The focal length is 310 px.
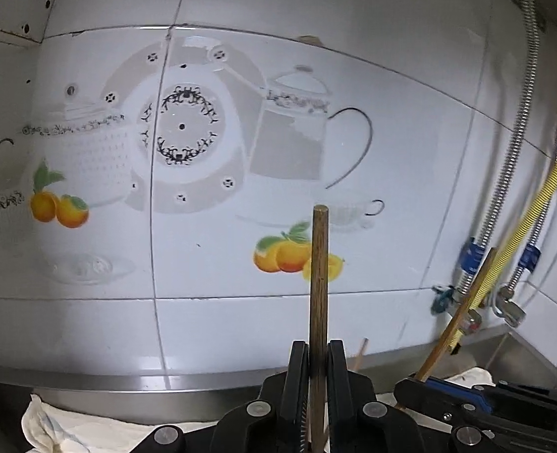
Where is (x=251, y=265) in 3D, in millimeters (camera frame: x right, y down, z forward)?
(-27, 38, 302)

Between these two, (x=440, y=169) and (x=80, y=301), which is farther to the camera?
(x=440, y=169)

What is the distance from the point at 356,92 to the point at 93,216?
263 millimetres

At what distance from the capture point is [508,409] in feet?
0.40

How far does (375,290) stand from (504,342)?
16.09 inches

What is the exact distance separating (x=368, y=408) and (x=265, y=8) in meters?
0.28

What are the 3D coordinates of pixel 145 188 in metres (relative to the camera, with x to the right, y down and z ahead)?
(-0.115, -0.036, 0.247)

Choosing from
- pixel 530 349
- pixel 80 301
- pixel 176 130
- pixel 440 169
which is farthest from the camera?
pixel 530 349

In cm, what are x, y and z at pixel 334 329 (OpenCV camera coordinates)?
(6.9, 13.0, 36.6)

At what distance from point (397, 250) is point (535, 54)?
1.018ft

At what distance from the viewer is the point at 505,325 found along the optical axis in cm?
50.0

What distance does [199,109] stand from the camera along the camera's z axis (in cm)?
23.6

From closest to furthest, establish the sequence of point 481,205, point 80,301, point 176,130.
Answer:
point 176,130, point 80,301, point 481,205

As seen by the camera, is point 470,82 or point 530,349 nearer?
point 470,82

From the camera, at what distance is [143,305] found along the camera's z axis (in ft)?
0.94

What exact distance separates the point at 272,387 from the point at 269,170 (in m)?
0.21

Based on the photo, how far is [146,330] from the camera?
0.972 ft

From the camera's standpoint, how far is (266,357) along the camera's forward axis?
352 millimetres

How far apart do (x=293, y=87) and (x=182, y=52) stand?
101mm

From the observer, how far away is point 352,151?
0.930 feet

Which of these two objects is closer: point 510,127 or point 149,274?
point 149,274

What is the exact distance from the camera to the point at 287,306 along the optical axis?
333 millimetres

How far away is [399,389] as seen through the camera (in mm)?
155
